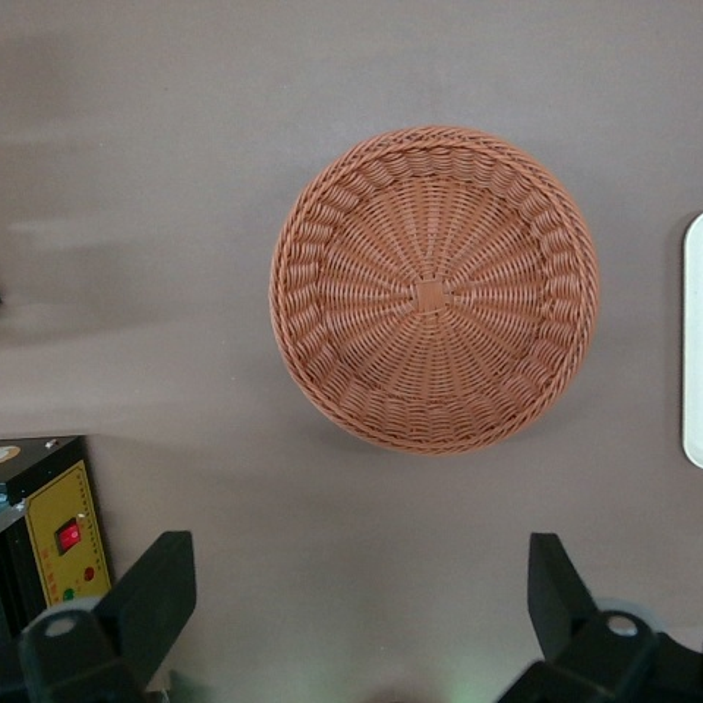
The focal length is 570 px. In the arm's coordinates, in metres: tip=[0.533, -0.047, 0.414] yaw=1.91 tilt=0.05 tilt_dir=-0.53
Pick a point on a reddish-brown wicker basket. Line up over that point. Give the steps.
Reddish-brown wicker basket: pixel (435, 284)
Spot straight below the gripper: (409, 331)
Gap right in the image ≈ 0.025 m
Gap up in the image ≈ 0.045 m
Image right, in the arm's axes = (cos(yaw), sin(yaw)) = (cos(1.91), sin(1.91)) = (-0.333, 0.943)
Image up, in the arm's axes = (-sin(yaw), cos(yaw)) = (-0.943, -0.333)
Move = gap right × image right + gap up × image up = 0.025 × (-0.333, 0.943) + 0.045 × (-0.943, -0.333) = (-0.051, 0.009) m
Goal = tip + move = (0.533, -0.047) + (-0.051, 0.009) = (0.482, -0.038) m
Length of the move = √((-0.051)² + 0.009²) = 0.052 m
Lined up already (within 0.02 m)? 0.052 ≥ 0.02, so no
